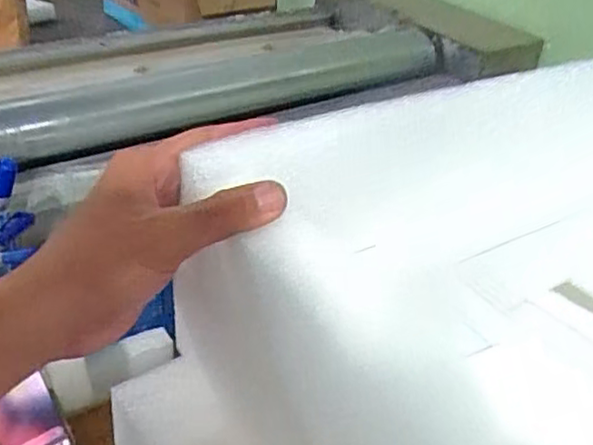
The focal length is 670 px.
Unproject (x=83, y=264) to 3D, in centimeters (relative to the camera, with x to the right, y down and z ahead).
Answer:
(-9.4, 1.9, 29.2)

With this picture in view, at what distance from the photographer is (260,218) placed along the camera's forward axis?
0.988ft

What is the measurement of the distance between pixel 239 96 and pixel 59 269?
20.01 inches

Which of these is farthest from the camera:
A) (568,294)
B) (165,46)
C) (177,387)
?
(165,46)

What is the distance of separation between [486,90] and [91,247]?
0.267 meters

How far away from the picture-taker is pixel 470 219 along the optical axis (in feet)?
1.475

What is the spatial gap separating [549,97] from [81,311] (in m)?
0.335

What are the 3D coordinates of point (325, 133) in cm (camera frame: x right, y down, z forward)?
(1.6, -4.8, 36.1)

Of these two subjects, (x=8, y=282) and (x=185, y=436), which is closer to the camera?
(x=8, y=282)

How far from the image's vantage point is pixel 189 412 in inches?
14.67

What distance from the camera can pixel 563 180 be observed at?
47.3 centimetres

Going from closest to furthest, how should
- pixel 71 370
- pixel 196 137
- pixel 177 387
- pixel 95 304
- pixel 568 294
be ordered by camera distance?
pixel 95 304
pixel 196 137
pixel 177 387
pixel 568 294
pixel 71 370

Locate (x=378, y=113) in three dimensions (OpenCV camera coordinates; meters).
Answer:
(0.047, -0.062, 0.385)

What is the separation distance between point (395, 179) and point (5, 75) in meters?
0.577

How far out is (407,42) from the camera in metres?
0.893

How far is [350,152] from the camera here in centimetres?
38.1

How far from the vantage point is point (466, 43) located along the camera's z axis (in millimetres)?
884

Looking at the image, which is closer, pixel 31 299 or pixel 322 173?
pixel 31 299

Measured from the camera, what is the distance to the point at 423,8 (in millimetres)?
976

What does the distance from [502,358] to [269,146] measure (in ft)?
0.517

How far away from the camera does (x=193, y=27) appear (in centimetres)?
92.1

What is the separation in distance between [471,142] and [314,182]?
12.8cm

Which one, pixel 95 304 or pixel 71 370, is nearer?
pixel 95 304
